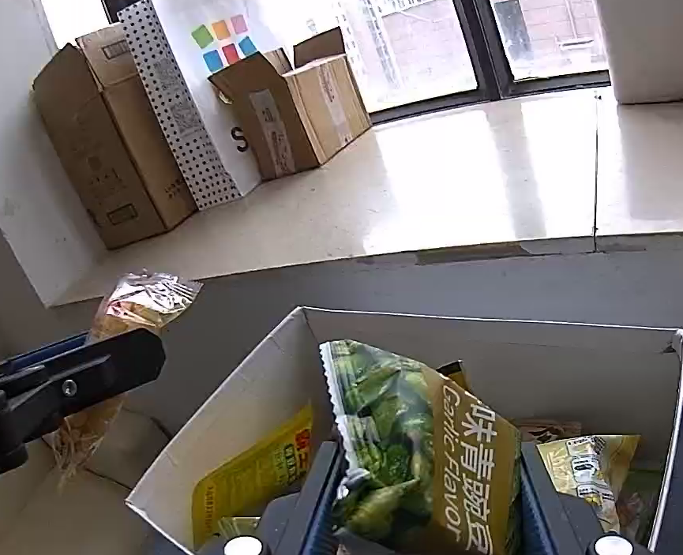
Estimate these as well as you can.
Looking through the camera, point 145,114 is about 76.6 centimeters away.
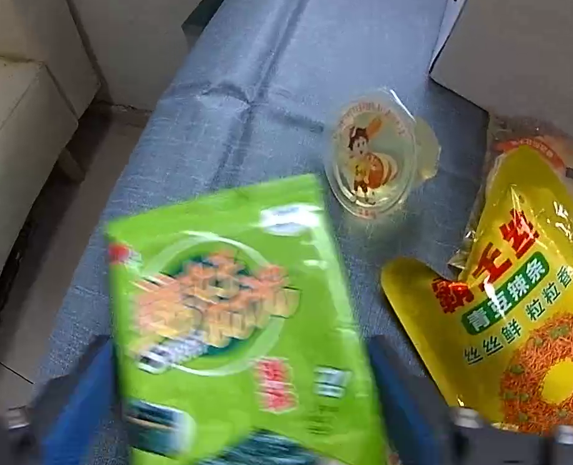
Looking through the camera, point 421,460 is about 6.9 centimeters away.
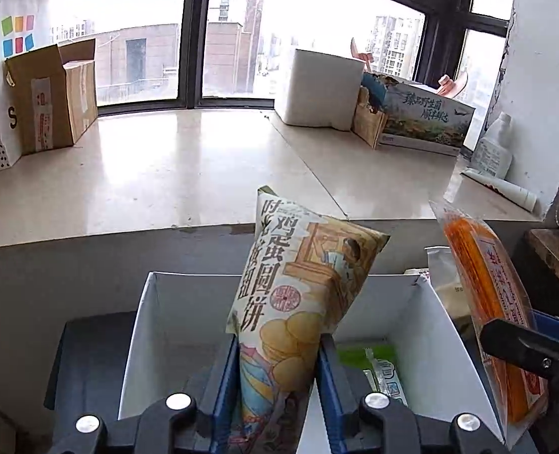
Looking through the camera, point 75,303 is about 32.5 centimeters away.
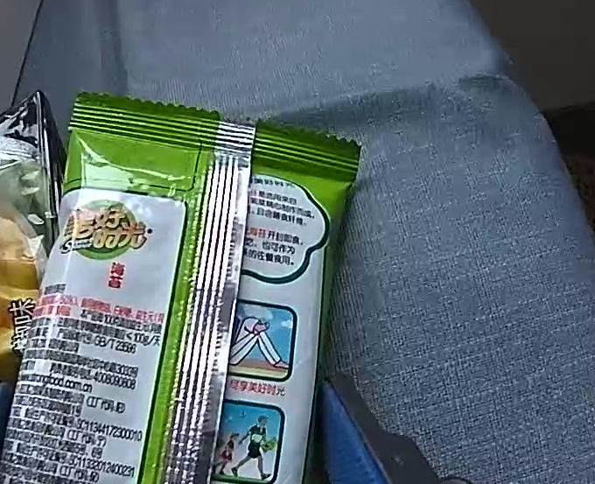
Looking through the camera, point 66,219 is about 11.5 centimeters away.
